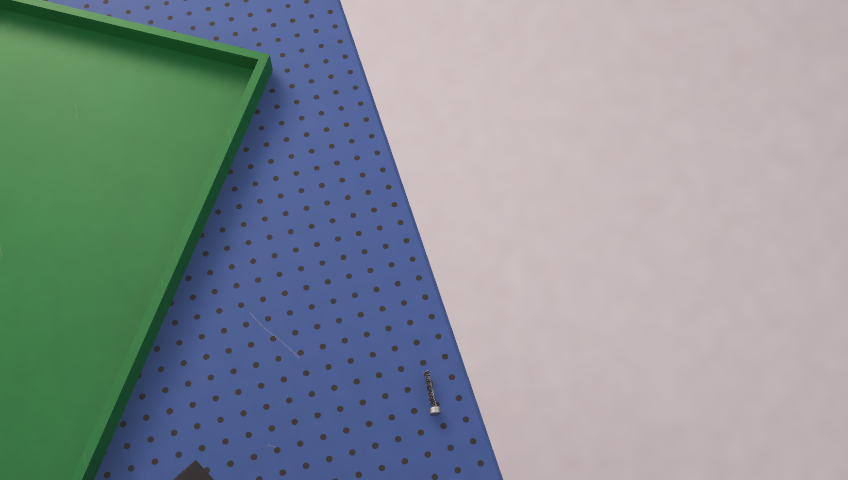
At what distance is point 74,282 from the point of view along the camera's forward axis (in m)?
0.58

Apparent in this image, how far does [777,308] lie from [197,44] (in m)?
0.99

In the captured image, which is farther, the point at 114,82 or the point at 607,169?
the point at 607,169

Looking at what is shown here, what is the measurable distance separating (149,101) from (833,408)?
1011 mm

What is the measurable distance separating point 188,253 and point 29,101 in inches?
5.48

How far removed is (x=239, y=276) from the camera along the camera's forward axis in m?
0.59

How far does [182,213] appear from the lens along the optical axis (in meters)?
0.60

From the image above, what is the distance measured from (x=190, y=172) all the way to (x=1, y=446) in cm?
17.1

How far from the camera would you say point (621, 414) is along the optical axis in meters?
1.36

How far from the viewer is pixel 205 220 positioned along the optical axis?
0.60 meters

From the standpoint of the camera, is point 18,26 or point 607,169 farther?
point 607,169

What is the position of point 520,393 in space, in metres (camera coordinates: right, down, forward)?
(0.117, 0.186, 1.370)

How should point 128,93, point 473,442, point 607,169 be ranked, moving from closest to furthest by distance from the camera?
1. point 473,442
2. point 128,93
3. point 607,169

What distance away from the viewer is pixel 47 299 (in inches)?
22.74

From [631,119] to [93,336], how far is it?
43.63 inches

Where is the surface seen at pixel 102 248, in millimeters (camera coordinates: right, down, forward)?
(-168, 4, 592)

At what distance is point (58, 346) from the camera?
566 millimetres

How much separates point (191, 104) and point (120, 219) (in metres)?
0.08

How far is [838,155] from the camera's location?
1530 millimetres

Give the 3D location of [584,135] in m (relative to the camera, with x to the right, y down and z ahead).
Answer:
(0.219, -0.142, 1.545)

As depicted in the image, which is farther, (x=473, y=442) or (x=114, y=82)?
(x=114, y=82)

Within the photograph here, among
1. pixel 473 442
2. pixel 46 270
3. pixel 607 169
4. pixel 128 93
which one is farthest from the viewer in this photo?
pixel 607 169

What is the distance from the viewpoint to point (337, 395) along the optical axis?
55.7cm
